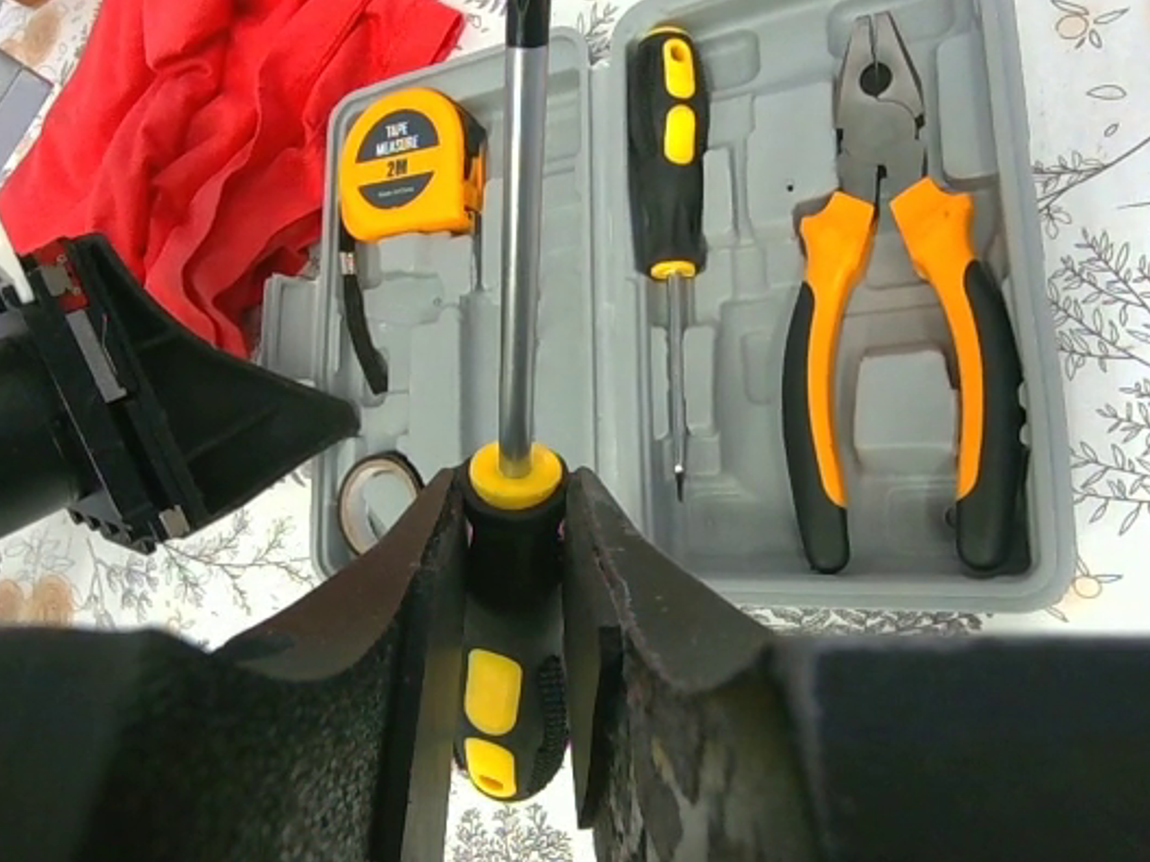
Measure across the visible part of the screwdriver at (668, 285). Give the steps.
Physical size ≈ 13.4 cm
Opposite edges: (668, 29), (668, 434)
Size in pixels = 434 - 29 = 405 px
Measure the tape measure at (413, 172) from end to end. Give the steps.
Physical size ≈ 5.7 cm
Opposite edges: (413, 90), (413, 231)
Size in pixels = 231 - 90 = 141 px
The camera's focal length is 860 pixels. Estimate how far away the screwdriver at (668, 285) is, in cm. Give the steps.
Distance from the camera = focal length * physical size / size in pixels = 860 * 13.4 / 405 = 28.5 cm
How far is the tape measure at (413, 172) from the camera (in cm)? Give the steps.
Distance from the camera = focal length * physical size / size in pixels = 860 * 5.7 / 141 = 34.8 cm
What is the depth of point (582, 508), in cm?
12.1
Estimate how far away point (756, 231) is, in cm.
26.7
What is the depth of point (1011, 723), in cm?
3.2
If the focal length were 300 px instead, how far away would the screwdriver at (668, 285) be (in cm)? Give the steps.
Distance from the camera = focal length * physical size / size in pixels = 300 * 13.4 / 405 = 9.9 cm
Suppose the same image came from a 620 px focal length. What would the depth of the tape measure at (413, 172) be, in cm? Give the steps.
Distance from the camera = focal length * physical size / size in pixels = 620 * 5.7 / 141 = 25.1 cm
